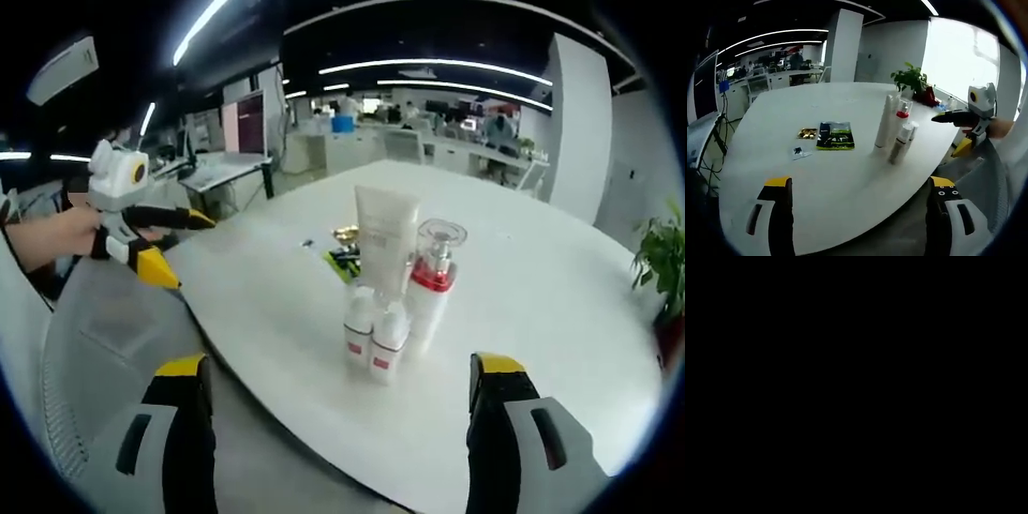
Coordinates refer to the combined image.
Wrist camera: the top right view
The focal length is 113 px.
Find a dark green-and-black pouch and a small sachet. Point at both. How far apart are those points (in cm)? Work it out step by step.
Dark green-and-black pouch: at (834, 135), depth ~ 37.7 cm
Small sachet: at (799, 153), depth ~ 28.9 cm
Offset in the image plane ~ 10.1 cm
Depth offset = 37.7 - 28.9 = 8.8 cm
Total distance = sqrt(offset in the image plane**2 + depth offset**2) = sqrt(10.1**2 + 8.8**2) = 13.4 cm
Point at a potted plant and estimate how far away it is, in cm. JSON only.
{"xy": [910, 79], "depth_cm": 87.7}
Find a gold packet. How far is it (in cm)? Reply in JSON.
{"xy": [807, 133], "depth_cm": 37.0}
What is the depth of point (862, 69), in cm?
339.8
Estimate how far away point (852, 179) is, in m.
0.25
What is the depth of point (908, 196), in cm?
21.6
